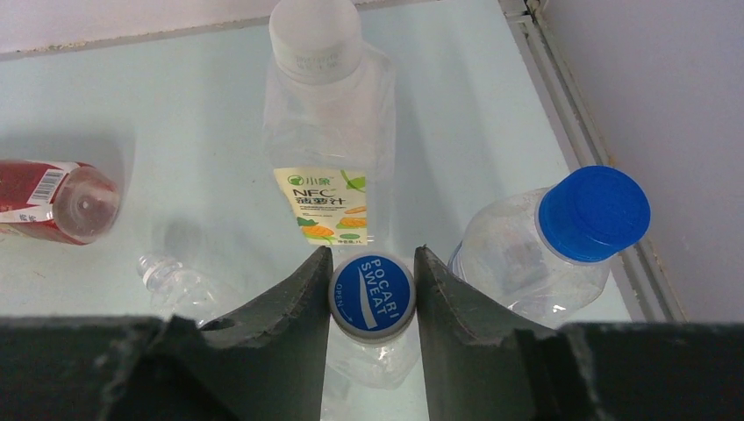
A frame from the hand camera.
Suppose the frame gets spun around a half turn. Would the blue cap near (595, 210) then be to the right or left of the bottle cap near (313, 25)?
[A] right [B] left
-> B
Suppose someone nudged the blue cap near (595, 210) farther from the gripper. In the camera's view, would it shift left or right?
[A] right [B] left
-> A
